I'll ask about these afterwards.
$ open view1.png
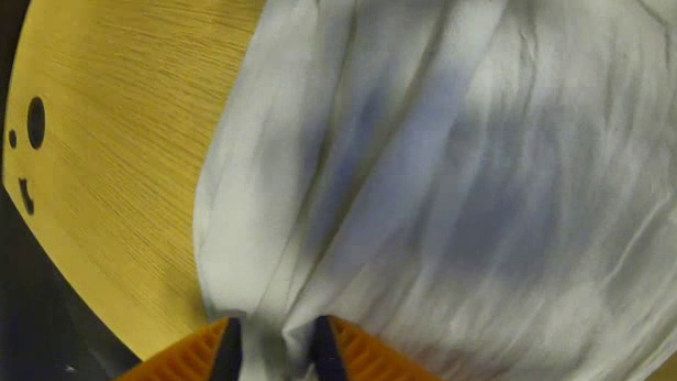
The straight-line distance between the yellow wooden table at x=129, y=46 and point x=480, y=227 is 212 mm.
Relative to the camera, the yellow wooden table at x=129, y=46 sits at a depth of 168 mm.
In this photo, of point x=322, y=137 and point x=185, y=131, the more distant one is point x=185, y=131.
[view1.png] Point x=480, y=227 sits 104 mm from the camera.
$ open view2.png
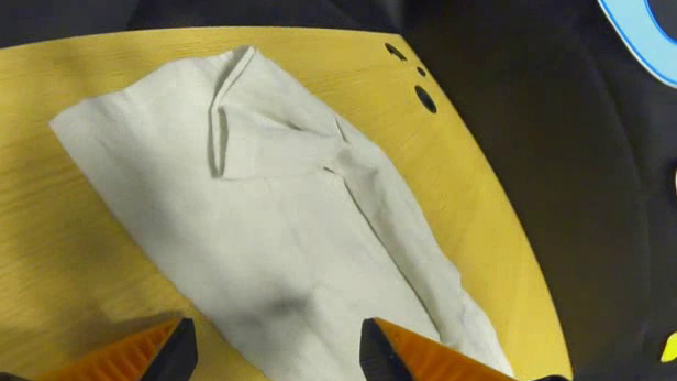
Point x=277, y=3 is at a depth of 543 mm.
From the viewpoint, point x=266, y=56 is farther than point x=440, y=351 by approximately 129 mm.
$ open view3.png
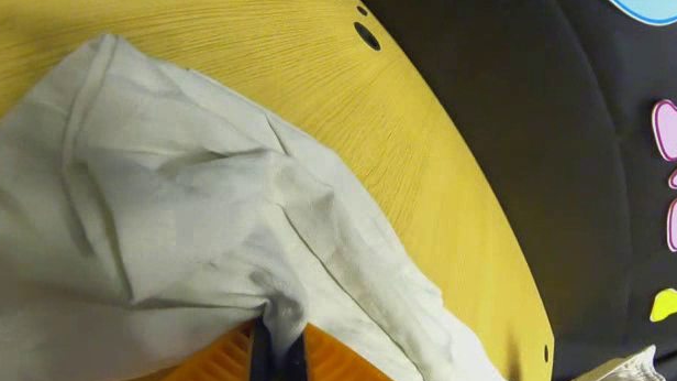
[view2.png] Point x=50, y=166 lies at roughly 106 mm from the camera.
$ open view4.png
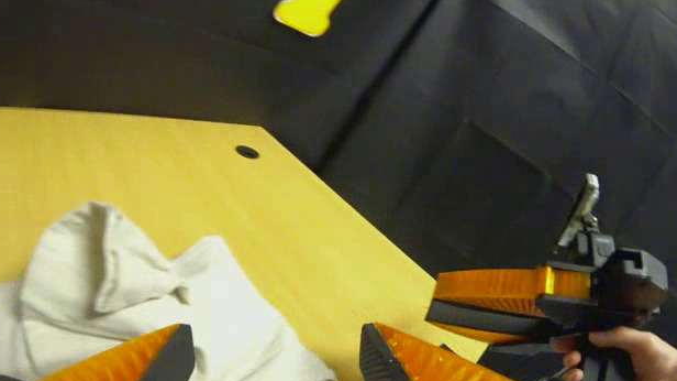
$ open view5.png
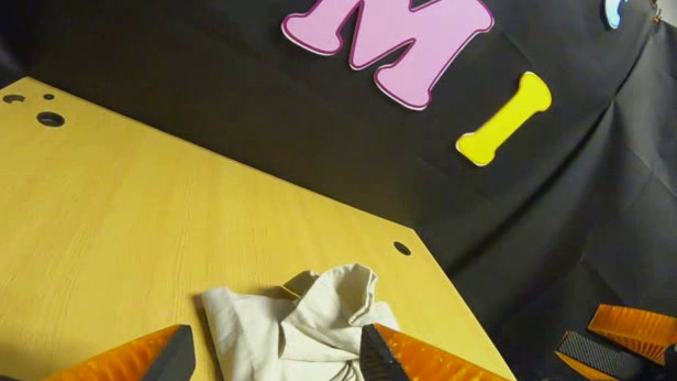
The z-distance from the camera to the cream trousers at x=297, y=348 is 330 mm.
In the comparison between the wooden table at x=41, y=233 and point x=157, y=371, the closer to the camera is point x=157, y=371.
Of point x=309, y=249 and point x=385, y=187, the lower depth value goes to point x=309, y=249.
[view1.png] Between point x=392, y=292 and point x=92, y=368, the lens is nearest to point x=392, y=292.
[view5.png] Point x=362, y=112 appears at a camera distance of 665 mm.
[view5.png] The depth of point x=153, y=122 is 624 mm.
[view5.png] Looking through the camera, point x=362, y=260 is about 731 mm away.
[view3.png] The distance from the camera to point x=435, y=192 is 374 mm.
